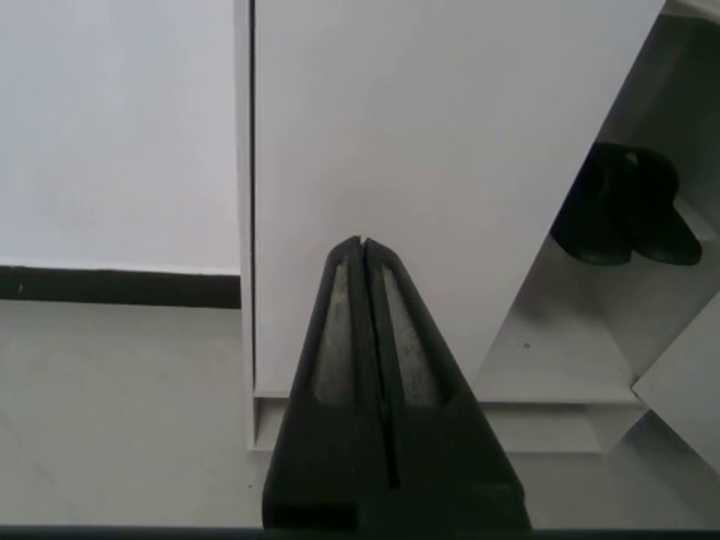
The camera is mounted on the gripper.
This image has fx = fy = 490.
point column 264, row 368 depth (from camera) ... 45.1cm
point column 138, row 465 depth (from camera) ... 55.2cm
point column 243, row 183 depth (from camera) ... 31.4cm
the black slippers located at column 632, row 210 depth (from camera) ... 47.4cm
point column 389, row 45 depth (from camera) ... 27.1cm
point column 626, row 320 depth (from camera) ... 61.8cm
